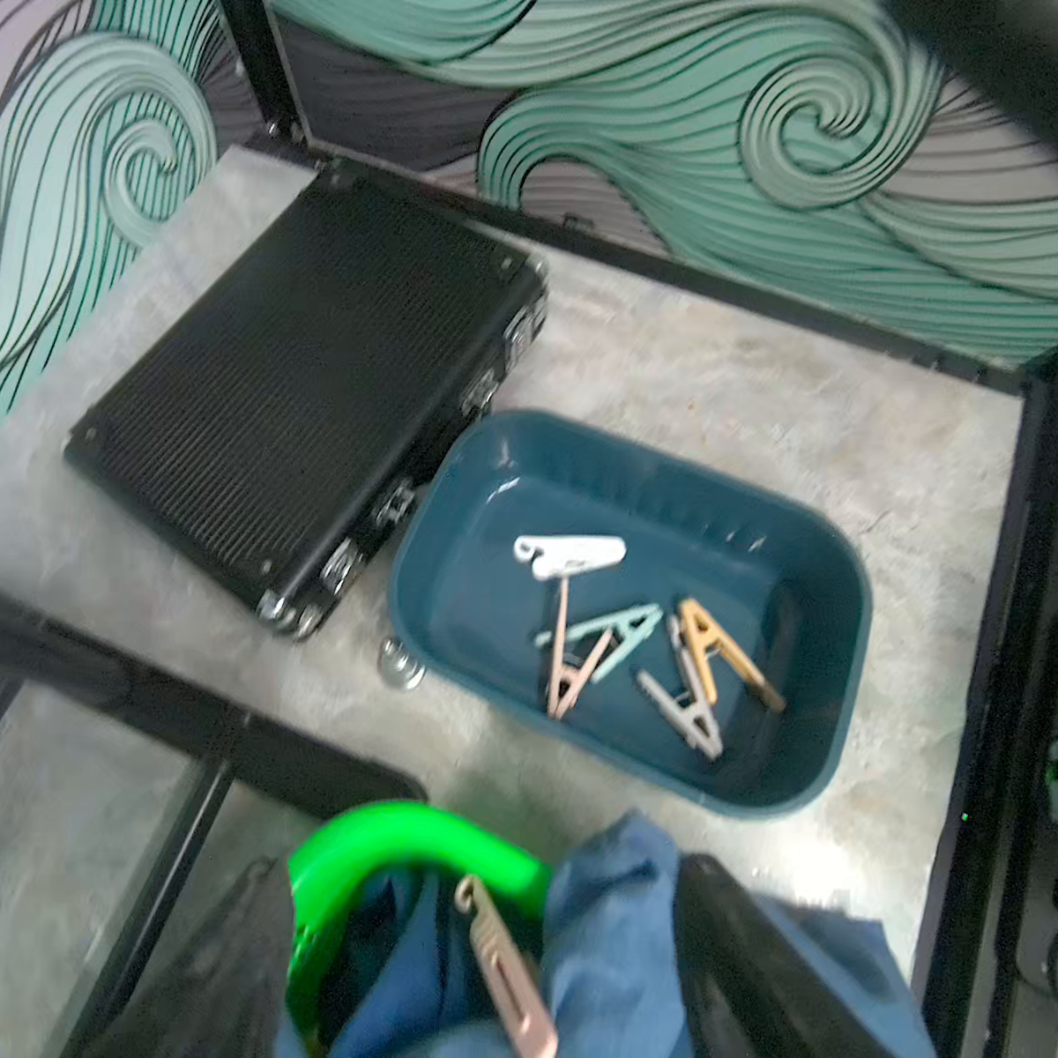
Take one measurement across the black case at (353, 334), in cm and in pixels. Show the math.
Physical size ≈ 28.4 cm
Edges: (179, 547), (448, 219)
Size in pixels = sqrt((448 - 179)^2 + (547 - 219)^2) = 424 px
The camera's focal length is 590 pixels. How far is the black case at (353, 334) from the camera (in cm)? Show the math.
Distance from the camera = focal length * physical size / size in pixels = 590 * 28.4 / 424 = 39.5 cm
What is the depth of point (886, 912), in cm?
31.6
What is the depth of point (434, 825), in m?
0.26
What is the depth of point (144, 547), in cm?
42.7
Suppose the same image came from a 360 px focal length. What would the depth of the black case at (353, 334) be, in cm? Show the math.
Distance from the camera = focal length * physical size / size in pixels = 360 * 28.4 / 424 = 24.1 cm
